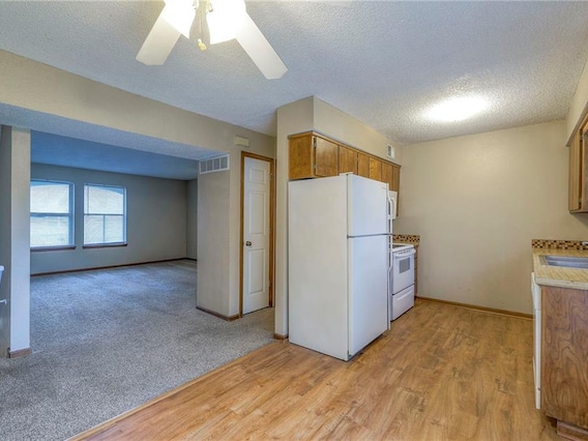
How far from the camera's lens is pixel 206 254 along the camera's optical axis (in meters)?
4.14

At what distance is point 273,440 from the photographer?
1.71m

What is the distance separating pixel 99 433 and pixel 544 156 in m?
5.19

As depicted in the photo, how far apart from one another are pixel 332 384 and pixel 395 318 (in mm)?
1746

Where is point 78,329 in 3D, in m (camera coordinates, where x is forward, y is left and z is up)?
(3.50, 2.54, -1.29)

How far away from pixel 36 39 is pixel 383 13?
7.62ft

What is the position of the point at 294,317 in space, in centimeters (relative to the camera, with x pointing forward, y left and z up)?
(302, -1, -102)

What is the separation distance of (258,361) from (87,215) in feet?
22.1

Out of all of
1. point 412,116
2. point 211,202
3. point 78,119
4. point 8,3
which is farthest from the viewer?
point 211,202

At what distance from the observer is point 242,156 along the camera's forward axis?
393 centimetres

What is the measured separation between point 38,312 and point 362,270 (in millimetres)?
4507

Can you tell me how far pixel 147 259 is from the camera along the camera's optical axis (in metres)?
8.24

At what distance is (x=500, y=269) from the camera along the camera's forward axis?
12.6ft

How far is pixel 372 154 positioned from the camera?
12.7 feet

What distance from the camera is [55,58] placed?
2.27 meters

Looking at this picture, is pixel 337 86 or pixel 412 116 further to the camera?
pixel 412 116

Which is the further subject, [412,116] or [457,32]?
[412,116]

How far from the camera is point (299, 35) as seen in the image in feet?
6.21

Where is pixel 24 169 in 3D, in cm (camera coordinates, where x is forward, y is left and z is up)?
(280, 252, 48)

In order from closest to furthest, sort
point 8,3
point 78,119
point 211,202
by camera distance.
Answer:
1. point 8,3
2. point 78,119
3. point 211,202

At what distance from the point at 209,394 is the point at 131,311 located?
2.60 m

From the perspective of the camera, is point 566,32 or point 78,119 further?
point 78,119

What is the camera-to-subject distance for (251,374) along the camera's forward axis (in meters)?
2.46
